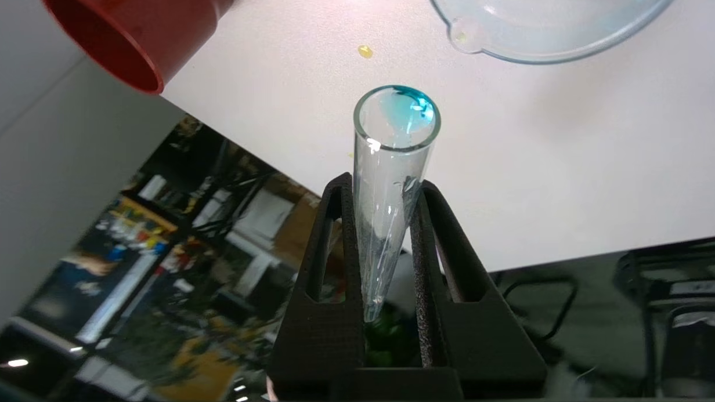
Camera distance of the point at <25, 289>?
About 707 millimetres.

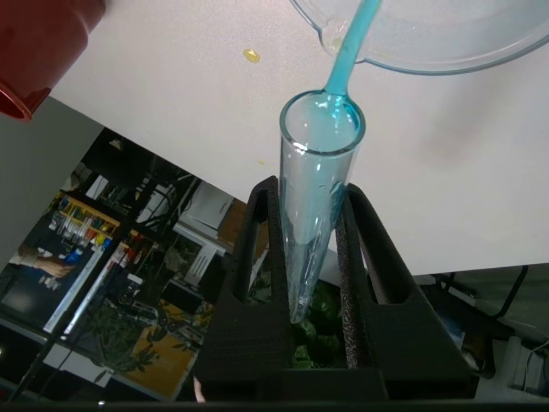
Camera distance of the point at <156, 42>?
About 260 millimetres.

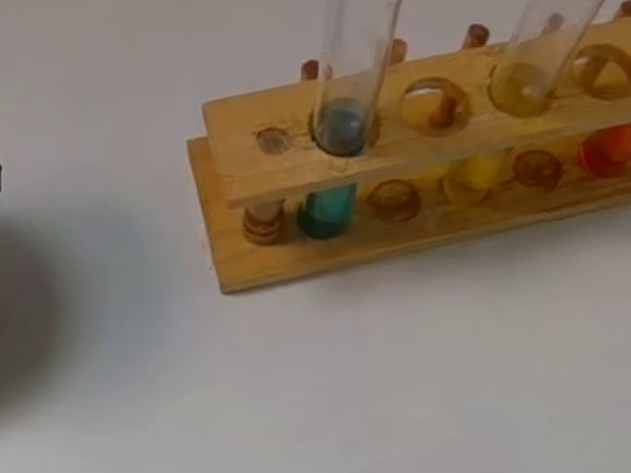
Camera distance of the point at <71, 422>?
About 326 millimetres.

